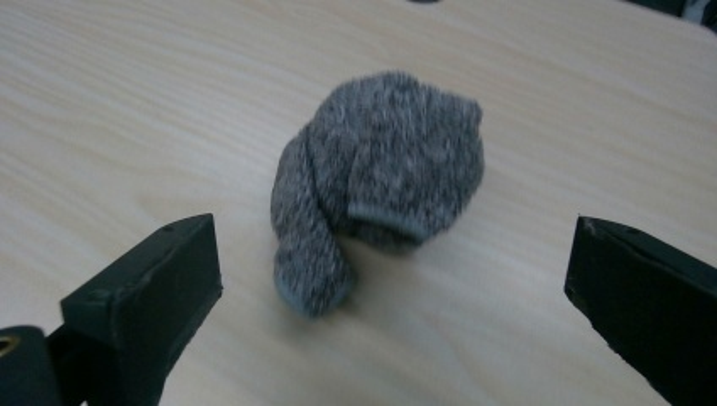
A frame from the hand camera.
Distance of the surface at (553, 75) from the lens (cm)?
About 26.8 centimetres from the camera.
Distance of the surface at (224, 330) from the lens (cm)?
About 16.7 centimetres from the camera.
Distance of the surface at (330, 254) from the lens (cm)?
About 15.7 centimetres from the camera.
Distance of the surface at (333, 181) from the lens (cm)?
About 15.7 centimetres from the camera.
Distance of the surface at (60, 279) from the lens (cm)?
About 17.5 centimetres from the camera.
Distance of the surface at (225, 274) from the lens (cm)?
About 18.0 centimetres from the camera.
